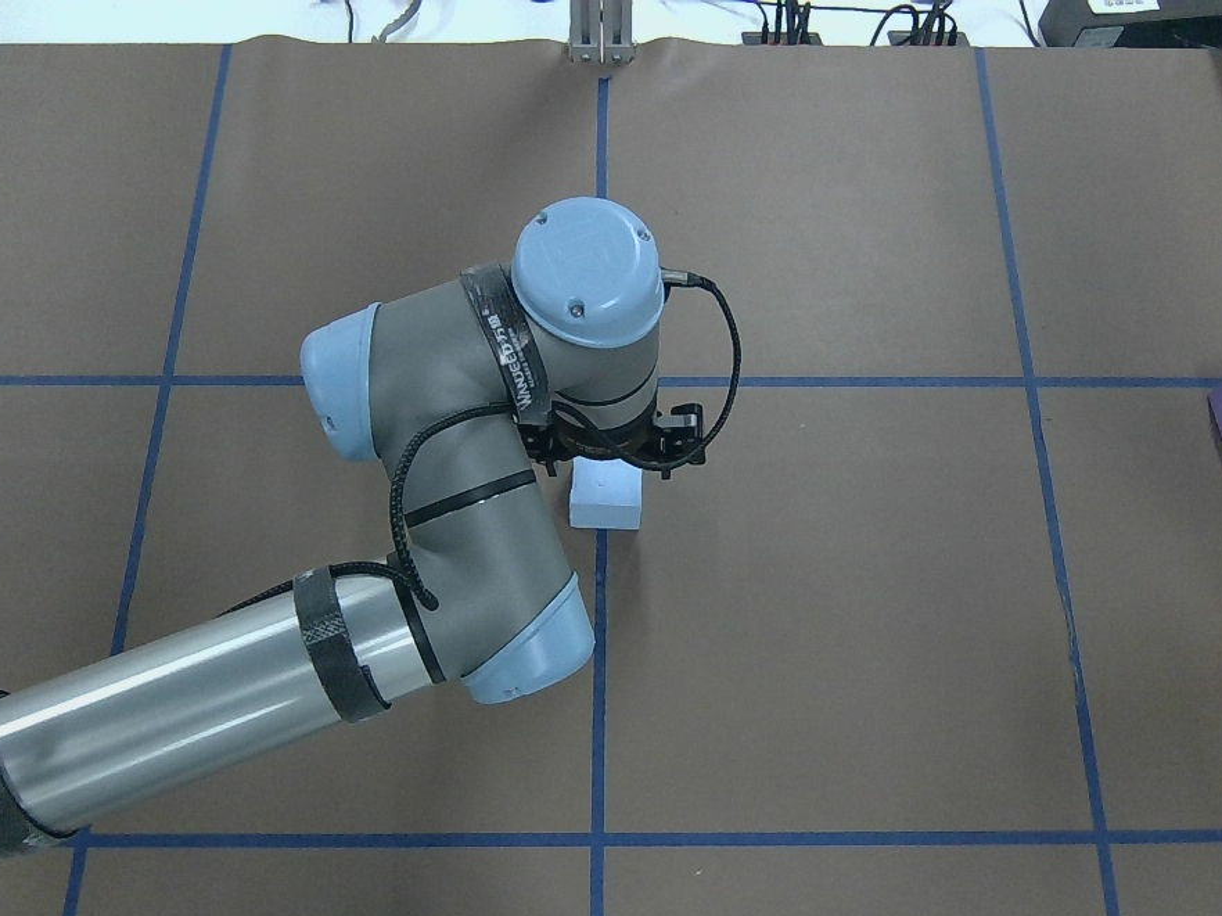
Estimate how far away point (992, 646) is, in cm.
81.8
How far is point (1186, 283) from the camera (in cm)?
94.1
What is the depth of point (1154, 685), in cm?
80.2
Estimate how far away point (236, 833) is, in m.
0.758
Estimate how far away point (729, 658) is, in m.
0.810
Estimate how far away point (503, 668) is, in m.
0.502
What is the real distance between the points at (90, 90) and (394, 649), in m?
0.855
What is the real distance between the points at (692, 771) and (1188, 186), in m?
0.773
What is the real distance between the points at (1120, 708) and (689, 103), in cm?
71.3
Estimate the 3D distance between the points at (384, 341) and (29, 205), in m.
0.694
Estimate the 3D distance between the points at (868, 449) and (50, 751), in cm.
66.9
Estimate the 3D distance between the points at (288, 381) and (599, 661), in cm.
38.8
